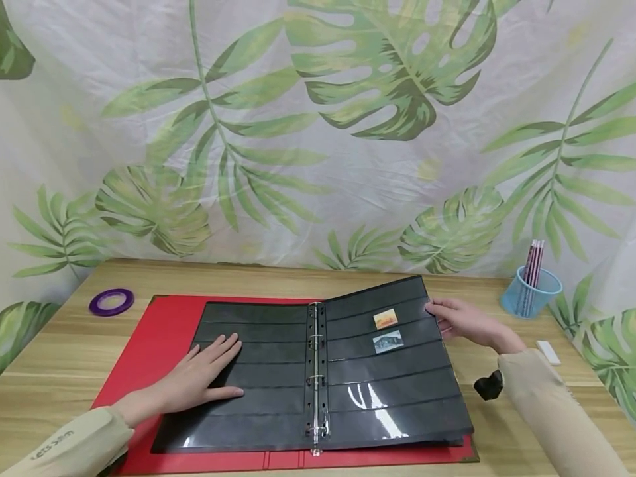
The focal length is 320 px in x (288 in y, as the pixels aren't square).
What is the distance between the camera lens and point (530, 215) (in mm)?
659

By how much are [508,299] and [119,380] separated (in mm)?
762

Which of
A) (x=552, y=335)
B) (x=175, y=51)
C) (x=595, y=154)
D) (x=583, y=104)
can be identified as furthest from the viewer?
(x=552, y=335)

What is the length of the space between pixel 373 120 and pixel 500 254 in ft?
1.550

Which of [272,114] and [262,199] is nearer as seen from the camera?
[272,114]

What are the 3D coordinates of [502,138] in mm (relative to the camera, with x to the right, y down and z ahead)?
(332, -199, 556)

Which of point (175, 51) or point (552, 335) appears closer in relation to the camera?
point (175, 51)

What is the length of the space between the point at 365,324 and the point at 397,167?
1.064 ft

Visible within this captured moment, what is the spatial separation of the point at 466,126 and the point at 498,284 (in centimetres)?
45.4

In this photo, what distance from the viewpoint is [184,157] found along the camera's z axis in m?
0.548

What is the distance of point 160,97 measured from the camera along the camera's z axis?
496mm

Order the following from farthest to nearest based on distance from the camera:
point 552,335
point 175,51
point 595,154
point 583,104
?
point 552,335, point 595,154, point 583,104, point 175,51

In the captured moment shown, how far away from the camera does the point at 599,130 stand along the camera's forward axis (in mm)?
537

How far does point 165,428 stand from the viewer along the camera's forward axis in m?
0.473

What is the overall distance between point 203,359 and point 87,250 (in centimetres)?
40.9

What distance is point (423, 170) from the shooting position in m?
0.586

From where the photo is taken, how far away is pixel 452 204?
653 mm

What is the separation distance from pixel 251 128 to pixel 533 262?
646mm

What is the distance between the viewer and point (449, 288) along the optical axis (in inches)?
29.55

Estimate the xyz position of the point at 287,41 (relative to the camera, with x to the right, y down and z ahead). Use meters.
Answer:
(-0.042, -0.315, 0.467)

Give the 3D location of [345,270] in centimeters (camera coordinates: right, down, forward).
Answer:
(6.8, 8.5, 77.0)

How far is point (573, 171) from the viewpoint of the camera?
1.945 ft
